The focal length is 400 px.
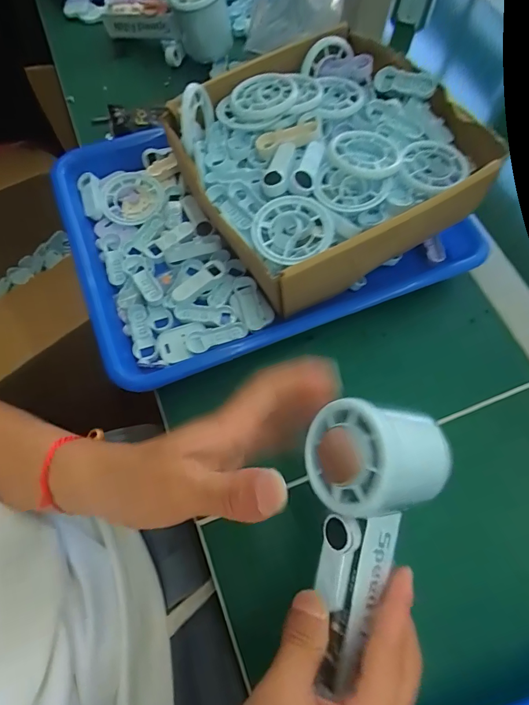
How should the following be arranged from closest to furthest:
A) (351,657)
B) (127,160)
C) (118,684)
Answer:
(351,657) → (118,684) → (127,160)

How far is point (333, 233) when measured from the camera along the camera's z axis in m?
0.287

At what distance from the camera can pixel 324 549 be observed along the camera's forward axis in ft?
0.707

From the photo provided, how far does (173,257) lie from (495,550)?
0.341m

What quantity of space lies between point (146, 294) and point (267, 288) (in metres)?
0.108

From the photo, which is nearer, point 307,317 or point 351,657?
point 351,657

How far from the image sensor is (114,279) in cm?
34.4

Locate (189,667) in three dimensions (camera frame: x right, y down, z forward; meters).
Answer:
(-0.061, 0.258, 0.327)

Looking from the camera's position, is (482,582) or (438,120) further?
(438,120)

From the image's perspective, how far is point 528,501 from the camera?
0.300 m

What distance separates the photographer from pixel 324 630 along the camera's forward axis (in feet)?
0.652

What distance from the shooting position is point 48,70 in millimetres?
565

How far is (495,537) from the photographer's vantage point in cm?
29.7

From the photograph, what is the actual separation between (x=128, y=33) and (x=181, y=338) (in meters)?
0.397

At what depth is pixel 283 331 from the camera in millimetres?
309

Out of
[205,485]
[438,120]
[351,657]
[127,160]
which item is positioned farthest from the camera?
[127,160]

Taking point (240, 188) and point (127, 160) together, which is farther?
point (127, 160)

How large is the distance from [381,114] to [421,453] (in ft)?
0.934

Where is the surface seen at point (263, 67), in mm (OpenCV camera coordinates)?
(-1, -241, 338)

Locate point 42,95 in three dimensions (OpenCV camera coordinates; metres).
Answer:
(-0.334, -0.386, 0.601)

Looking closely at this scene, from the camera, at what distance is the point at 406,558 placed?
30.1 centimetres

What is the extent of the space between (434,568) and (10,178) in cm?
84.8

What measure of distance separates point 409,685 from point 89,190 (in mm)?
430
